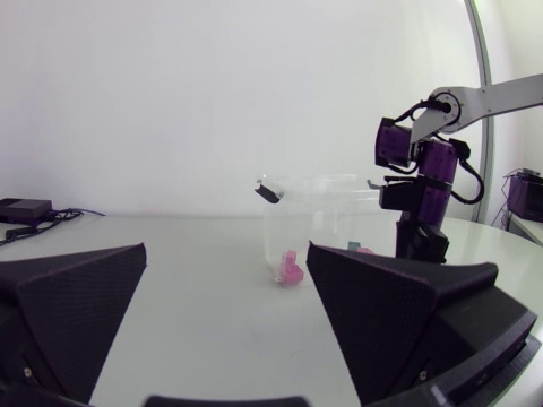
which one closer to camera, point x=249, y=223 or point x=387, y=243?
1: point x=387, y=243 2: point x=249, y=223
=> 1
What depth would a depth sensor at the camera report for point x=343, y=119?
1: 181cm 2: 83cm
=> 2
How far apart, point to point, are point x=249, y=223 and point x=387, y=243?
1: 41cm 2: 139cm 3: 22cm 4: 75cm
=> 1
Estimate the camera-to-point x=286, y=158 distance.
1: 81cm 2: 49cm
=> 1
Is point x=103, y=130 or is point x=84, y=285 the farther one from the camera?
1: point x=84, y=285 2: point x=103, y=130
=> 2
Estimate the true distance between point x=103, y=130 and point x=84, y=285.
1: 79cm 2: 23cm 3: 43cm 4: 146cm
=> 1
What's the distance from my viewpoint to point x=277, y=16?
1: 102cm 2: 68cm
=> 2
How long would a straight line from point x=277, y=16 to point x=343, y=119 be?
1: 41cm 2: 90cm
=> 1
